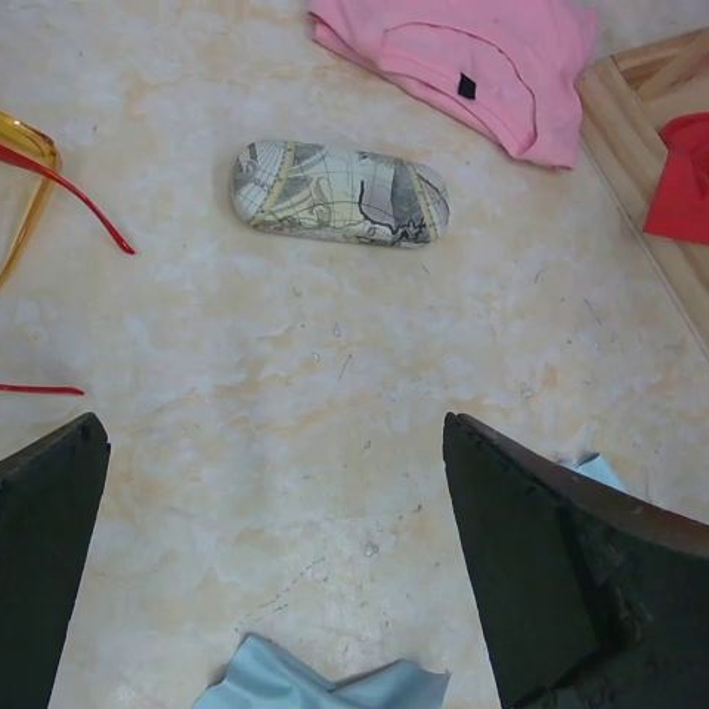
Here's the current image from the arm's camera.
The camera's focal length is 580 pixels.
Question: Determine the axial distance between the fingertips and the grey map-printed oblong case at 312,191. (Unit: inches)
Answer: 9.8 inches

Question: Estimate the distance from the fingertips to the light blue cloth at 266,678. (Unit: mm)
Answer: 242 millimeters

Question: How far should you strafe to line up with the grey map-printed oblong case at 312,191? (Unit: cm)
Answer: right: 2.3 centimeters

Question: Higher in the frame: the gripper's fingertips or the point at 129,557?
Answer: the gripper's fingertips

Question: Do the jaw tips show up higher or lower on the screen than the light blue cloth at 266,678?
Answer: higher

